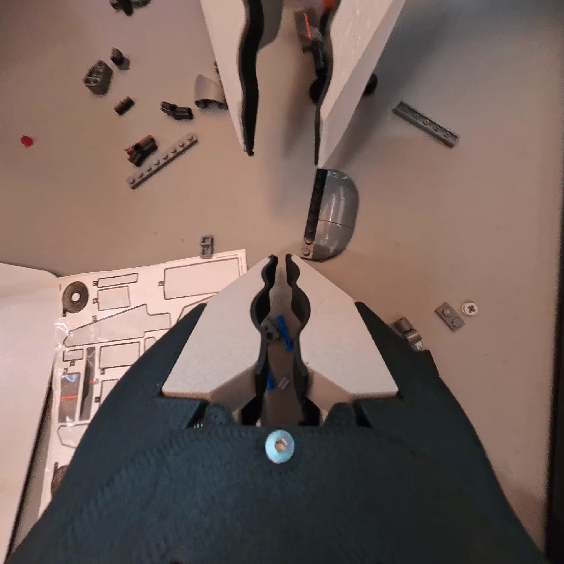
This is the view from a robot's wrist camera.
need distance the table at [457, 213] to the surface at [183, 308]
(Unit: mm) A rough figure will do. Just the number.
196
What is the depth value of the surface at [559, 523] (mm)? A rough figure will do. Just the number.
125
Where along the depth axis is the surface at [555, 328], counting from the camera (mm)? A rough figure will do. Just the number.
140
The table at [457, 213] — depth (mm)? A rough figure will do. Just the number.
154
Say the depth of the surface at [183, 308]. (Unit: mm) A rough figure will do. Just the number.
169
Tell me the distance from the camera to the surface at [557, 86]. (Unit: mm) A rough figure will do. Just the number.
155
